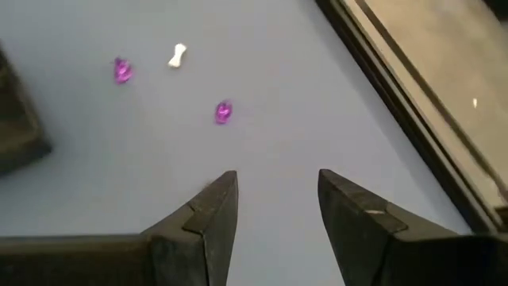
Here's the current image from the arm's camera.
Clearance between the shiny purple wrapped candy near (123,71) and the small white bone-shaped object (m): 0.034
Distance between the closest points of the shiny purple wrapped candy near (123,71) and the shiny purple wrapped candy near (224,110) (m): 0.084
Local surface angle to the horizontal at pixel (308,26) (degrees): 0
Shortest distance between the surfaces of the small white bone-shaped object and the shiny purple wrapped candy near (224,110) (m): 0.054
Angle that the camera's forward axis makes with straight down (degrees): 24
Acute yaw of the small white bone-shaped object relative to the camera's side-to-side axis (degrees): 78
